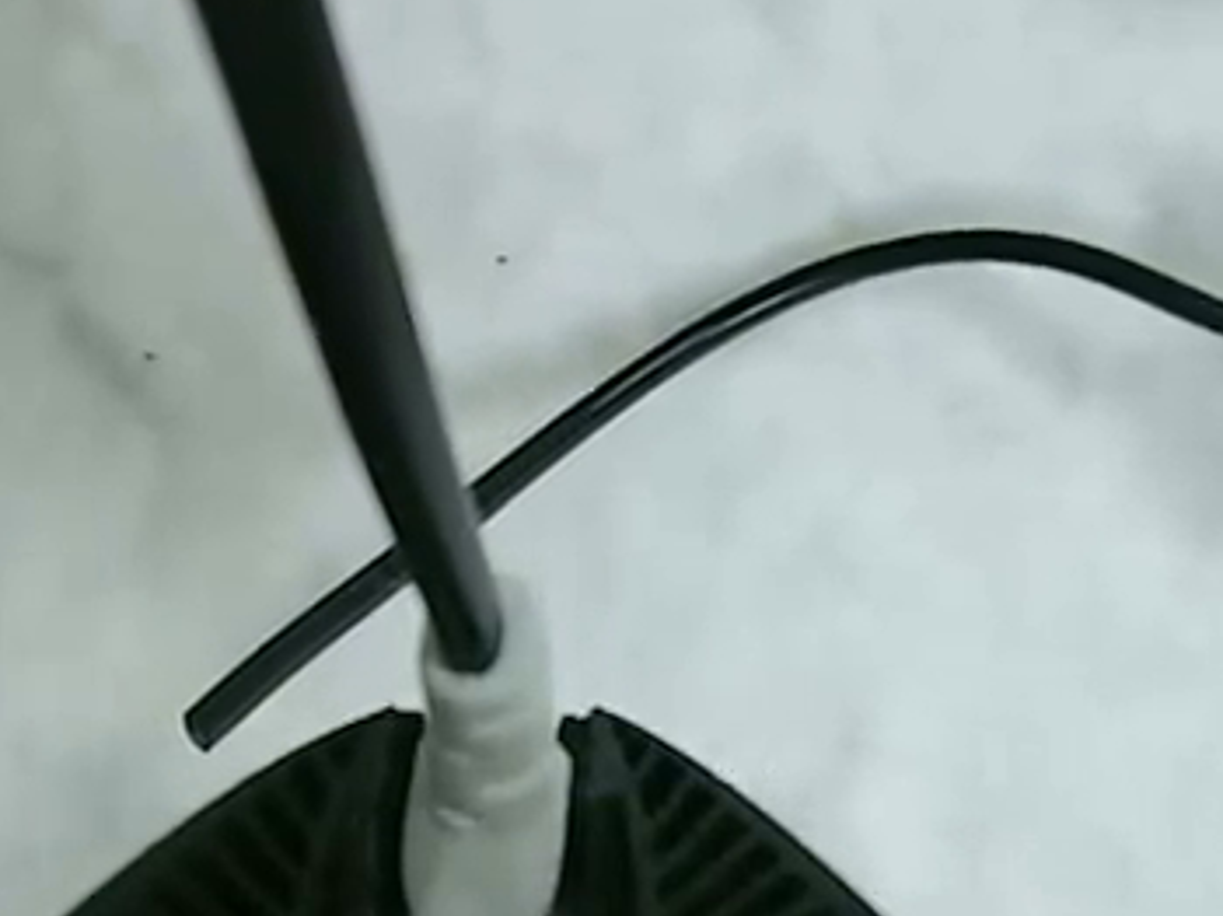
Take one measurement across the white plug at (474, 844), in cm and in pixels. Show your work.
True span ~ 1.2 cm
Endpoints: (404, 835), (560, 857)
Span in pixels = sqrt((560 - 404)**2 + (857 - 835)**2) = 158 px
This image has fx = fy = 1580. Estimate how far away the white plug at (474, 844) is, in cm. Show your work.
Distance = focal length * true span / span in pixels = 1580 * 1.2 / 158 = 12.0 cm
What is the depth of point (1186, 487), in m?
0.168
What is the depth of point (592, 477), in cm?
17.1
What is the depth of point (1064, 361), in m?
0.165
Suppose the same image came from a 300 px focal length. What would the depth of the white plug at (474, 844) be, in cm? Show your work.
Distance = focal length * true span / span in pixels = 300 * 1.2 / 158 = 2.3 cm
